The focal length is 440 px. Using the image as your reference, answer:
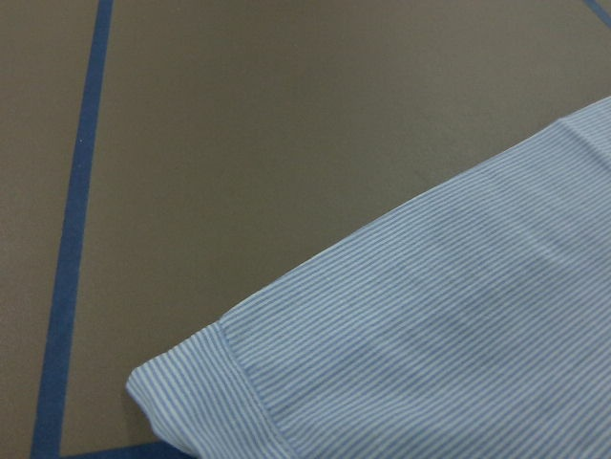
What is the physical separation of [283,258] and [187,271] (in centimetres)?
4.5

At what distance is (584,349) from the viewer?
19.8 centimetres

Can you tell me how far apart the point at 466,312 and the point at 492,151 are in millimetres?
112

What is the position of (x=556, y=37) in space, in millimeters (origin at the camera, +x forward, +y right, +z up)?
(343, 194, 151)

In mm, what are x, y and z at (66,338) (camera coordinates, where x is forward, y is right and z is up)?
(183, -99, -44)

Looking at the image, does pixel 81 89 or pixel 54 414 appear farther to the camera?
pixel 81 89

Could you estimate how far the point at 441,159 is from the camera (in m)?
0.258

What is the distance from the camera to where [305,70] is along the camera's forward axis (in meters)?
0.295

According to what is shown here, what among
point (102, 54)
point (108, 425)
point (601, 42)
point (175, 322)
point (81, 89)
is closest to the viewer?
point (108, 425)

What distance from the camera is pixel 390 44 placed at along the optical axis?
31.9cm

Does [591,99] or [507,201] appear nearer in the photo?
[507,201]

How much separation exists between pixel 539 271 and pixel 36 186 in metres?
0.255

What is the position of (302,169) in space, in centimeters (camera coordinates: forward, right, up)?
(24.5, -0.2, 3.4)

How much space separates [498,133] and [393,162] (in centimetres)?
7.6

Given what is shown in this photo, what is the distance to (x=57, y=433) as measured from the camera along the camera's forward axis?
163 mm

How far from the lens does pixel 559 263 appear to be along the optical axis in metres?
0.223

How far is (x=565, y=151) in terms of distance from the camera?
0.885ft

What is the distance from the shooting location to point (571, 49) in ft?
1.100

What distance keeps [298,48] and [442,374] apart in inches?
9.12

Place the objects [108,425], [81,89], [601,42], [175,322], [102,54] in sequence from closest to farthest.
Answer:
[108,425], [175,322], [81,89], [102,54], [601,42]

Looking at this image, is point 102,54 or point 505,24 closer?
point 102,54

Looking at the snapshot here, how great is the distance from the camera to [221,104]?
0.270m

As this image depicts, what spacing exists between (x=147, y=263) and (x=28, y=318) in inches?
2.06
